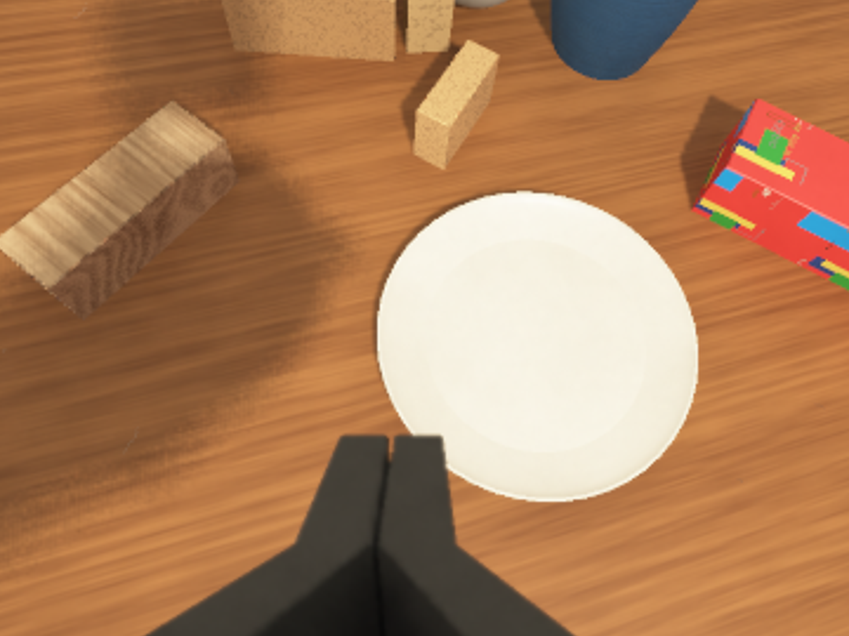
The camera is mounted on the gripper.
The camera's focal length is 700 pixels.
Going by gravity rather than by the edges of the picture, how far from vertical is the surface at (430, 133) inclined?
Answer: 1 degree
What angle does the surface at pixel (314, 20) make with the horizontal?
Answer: 90 degrees
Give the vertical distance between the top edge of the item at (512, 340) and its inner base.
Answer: 9 mm
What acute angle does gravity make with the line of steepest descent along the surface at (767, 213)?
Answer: 0 degrees
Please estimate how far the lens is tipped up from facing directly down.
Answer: 21 degrees
